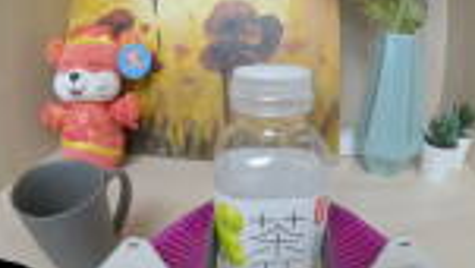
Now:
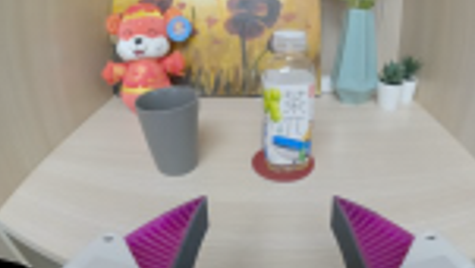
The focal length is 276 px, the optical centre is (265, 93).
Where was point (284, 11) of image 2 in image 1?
[286, 36]
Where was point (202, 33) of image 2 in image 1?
[169, 67]
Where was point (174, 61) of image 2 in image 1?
[124, 107]
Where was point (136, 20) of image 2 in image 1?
[77, 48]
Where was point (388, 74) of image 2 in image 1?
[438, 131]
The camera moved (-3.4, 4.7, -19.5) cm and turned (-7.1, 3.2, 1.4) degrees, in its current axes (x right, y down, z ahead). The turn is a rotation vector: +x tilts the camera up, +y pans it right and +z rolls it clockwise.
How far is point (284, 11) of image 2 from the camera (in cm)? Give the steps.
In image 1: (286, 36)
Lens distortion: small
With the camera's turn undone = (286, 36) rotated by (7.1, -3.2, -1.4) degrees = (269, -1)
Parallax in x = 269 - 284 = -15 px
Pixels from centre = 269 - 265 = 4 px
Depth = (focal length * move right - pixels from centre * move ahead) / parallax = (276 * (-3.4) - 4 * (-19.5)) / (-15) = (-938.4 - (-78)) / (-15) = -860.4 / (-15) = 57.4 cm
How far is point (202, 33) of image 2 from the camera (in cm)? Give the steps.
In image 1: (169, 67)
Lens distortion: small
With the camera's turn undone = (169, 67) rotated by (7.1, -3.2, -1.4) degrees = (148, 34)
Parallax in x = 148 - 202 = -54 px
Pixels from centre = 148 - 265 = -117 px
Depth = (focal length * move right - pixels from centre * move ahead) / parallax = (276 * (-3.4) - (-117) * (-19.5)) / (-54) = (-938.4 - 2281.5) / (-54) = -3219.9 / (-54) = 59.6 cm
